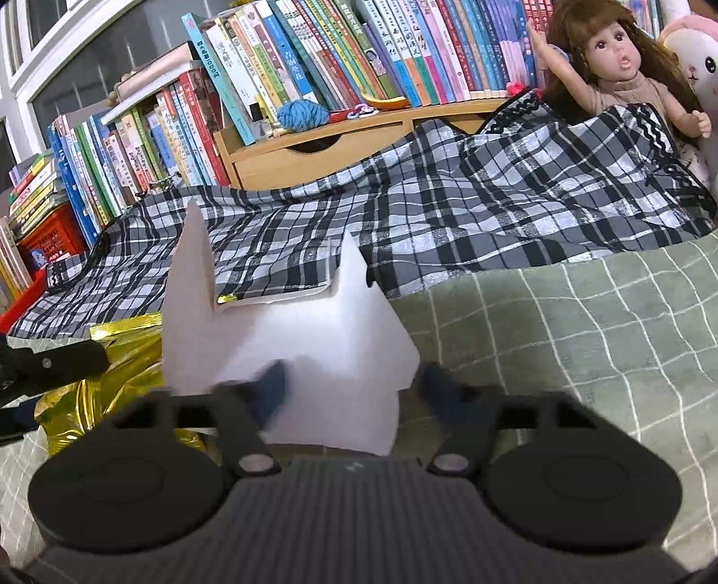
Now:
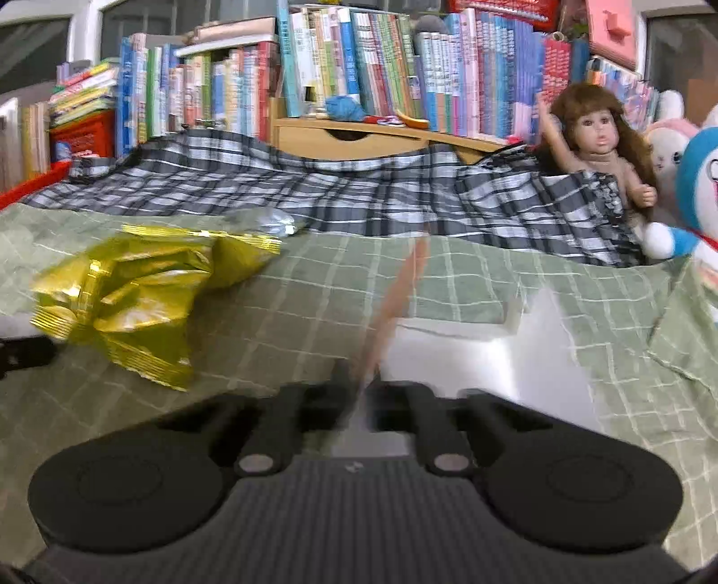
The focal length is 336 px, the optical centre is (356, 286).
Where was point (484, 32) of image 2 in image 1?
out of view
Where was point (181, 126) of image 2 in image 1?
[136, 196]
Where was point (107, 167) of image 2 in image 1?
[80, 265]
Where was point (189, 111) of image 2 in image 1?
[139, 177]
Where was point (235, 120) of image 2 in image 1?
[189, 169]
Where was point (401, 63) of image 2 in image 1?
[349, 39]
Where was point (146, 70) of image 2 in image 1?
[80, 151]
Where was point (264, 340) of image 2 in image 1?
hidden
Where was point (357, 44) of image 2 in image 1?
[291, 35]
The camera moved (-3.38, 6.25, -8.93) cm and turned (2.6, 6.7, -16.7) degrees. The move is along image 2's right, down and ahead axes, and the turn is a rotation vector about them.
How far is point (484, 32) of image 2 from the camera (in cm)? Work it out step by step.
In image 1: out of view, so can't triangulate
Depth ≈ 38.7 cm
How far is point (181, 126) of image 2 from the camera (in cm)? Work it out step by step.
In image 1: (136, 196)
Lens distortion: too large to triangulate
Depth ≈ 52.4 cm
